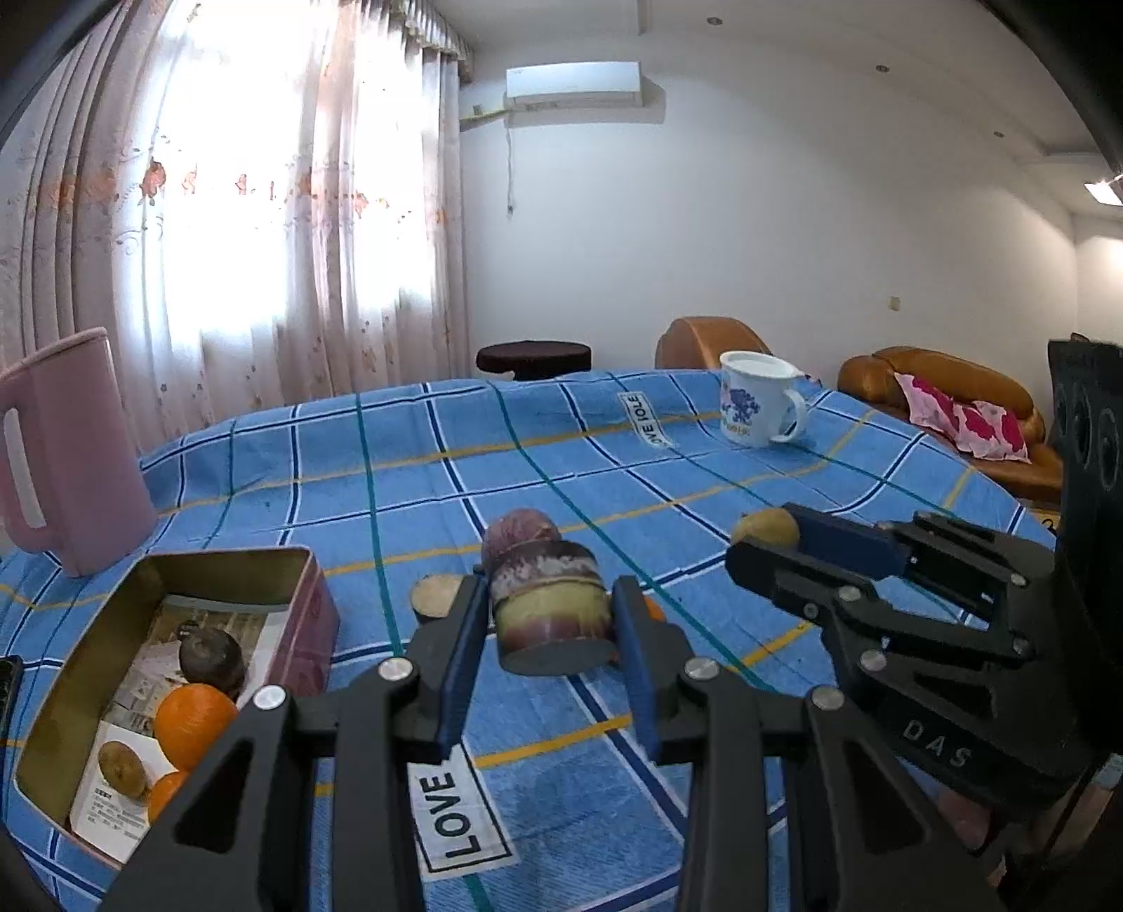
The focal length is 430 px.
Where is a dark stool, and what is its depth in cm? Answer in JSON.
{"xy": [532, 359], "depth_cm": 206.7}
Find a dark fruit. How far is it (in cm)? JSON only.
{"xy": [212, 660], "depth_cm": 15.4}
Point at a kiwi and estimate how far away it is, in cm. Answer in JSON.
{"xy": [773, 524], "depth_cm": 13.8}
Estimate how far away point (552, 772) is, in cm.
14.5
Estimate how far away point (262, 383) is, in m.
1.074
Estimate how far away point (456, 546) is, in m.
0.294
